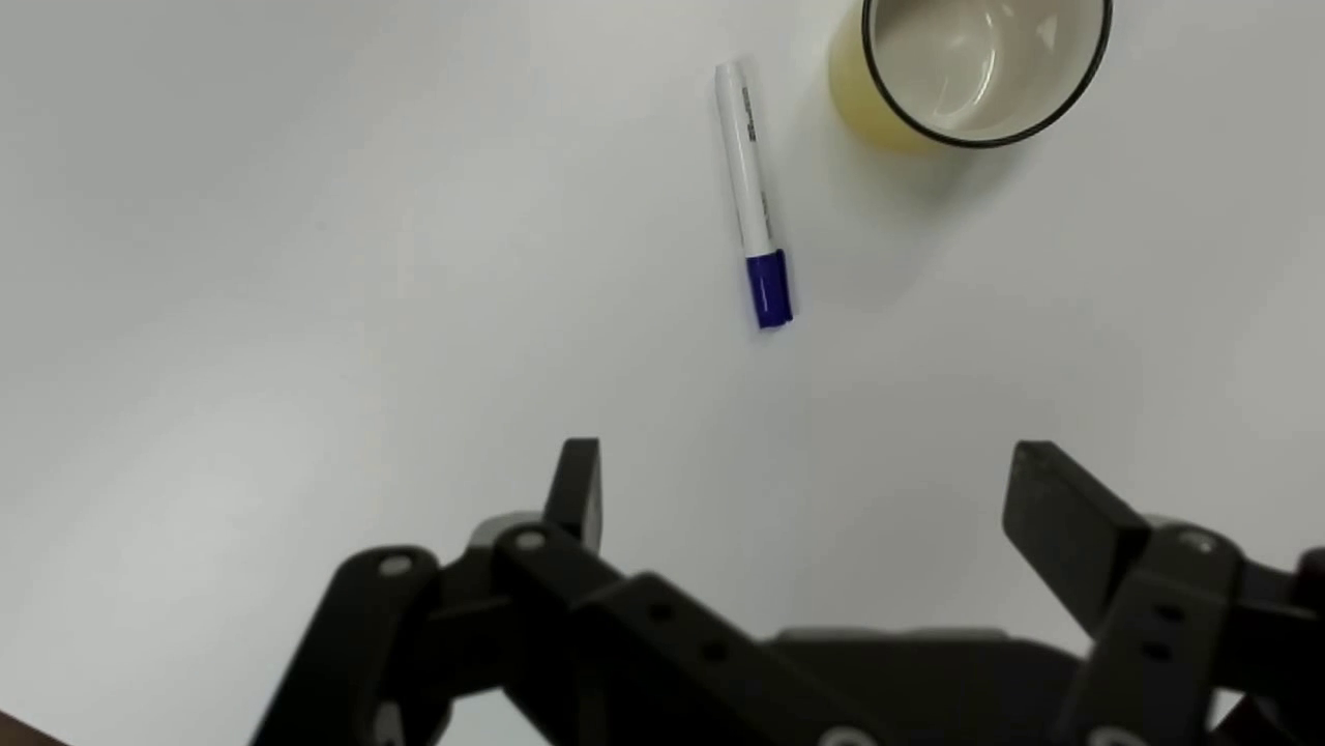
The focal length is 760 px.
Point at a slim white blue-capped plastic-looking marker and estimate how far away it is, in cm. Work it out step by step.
Pixel: (766, 260)
Endpoints: (729, 61), (777, 325)
Size in pixels = √((777 − 729)² + (325 − 61)²) = 268 px
Real size ≈ 13.3 cm
Depth = focal length × real size ÷ size in pixels = 760 × 13.3 ÷ 268 = 37.7 cm
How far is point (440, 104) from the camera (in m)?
0.38
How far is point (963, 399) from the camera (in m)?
0.42
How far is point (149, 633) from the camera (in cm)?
43.7
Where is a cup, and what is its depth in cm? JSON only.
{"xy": [959, 74], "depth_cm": 37.9}
